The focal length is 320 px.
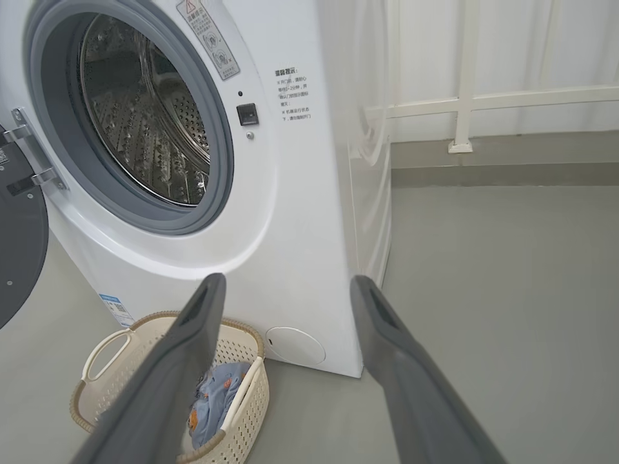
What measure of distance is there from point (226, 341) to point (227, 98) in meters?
0.399

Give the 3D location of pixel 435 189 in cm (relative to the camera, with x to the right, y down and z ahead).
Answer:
(38.7, -13.0, 101.9)

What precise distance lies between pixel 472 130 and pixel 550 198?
1.109 ft

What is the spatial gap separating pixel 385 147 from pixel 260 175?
1.150 ft

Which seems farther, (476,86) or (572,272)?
(476,86)

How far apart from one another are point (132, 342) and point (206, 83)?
46.9 centimetres

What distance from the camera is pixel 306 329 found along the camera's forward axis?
486 millimetres

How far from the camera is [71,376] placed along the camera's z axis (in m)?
0.617

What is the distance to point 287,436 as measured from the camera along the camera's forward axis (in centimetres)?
48.0

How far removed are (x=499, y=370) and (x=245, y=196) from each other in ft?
1.571

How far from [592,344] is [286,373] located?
501 mm

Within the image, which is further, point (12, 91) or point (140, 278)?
point (140, 278)

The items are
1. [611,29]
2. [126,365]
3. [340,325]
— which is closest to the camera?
[340,325]

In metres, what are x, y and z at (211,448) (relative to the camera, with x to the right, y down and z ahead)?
(-0.110, 0.245, 0.347)

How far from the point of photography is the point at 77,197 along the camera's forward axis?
1.625 feet

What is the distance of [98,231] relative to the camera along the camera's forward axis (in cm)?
52.6

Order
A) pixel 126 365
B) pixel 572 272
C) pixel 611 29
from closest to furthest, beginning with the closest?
pixel 126 365
pixel 572 272
pixel 611 29

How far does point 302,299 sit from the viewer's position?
448 mm

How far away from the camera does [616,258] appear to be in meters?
0.679

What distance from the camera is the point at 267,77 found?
285mm

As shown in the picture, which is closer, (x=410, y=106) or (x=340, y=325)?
(x=340, y=325)

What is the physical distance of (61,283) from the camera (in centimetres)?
93.5

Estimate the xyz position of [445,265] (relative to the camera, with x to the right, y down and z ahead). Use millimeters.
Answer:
(304, 75, 742)
